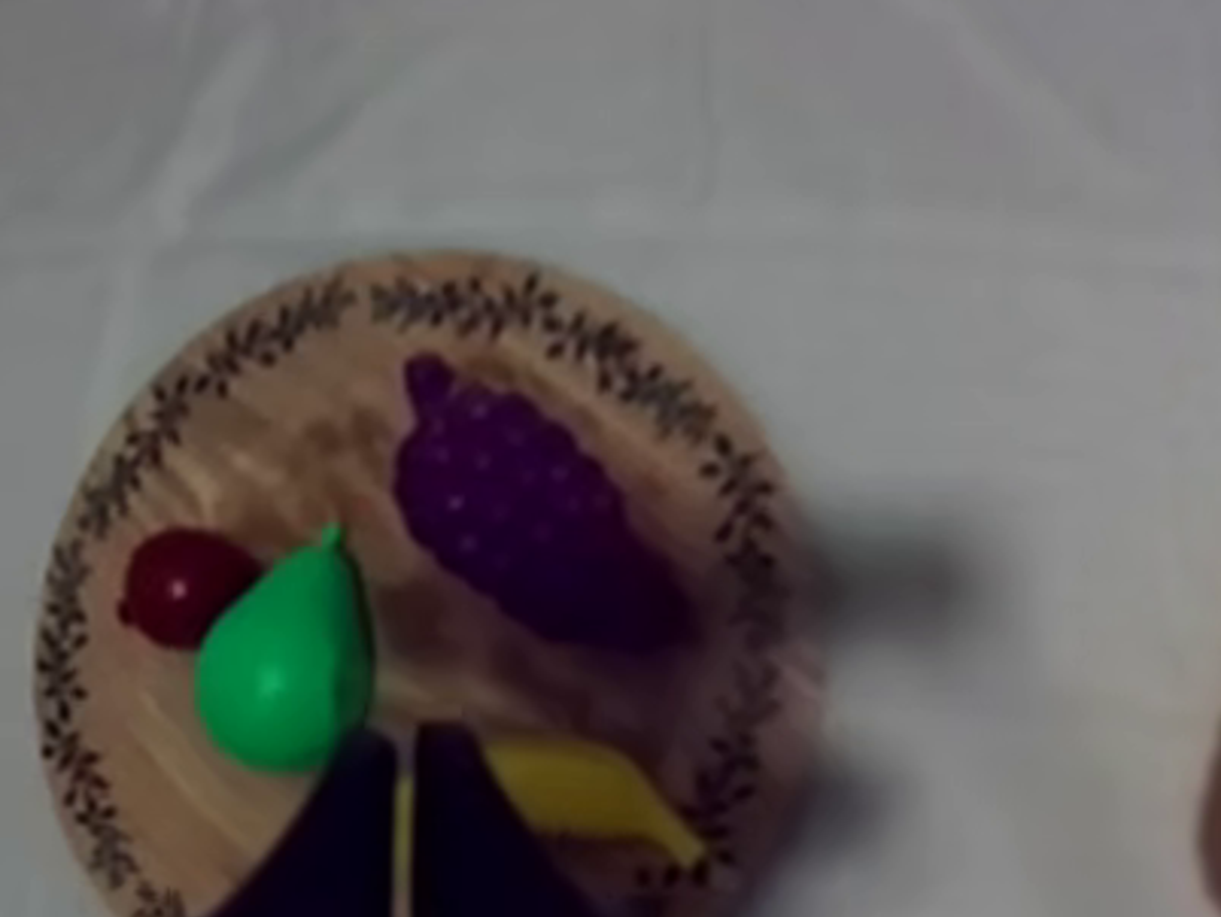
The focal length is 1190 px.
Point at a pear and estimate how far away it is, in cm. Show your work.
Position in the image: (280, 669)
Edge pixels: (217, 745), (363, 599)
Size in the image = sqrt((363 - 217)**2 + (745 - 599)**2) = 206 px
Real size ~ 7.2 cm
Distance from the camera = focal length * real size / size in the image = 1190 * 7.2 / 206 = 41.6 cm
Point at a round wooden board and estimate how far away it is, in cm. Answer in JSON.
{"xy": [253, 441], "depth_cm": 46.2}
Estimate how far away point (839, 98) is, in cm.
42.7
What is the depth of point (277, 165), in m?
0.493
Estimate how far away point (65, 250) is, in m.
0.518
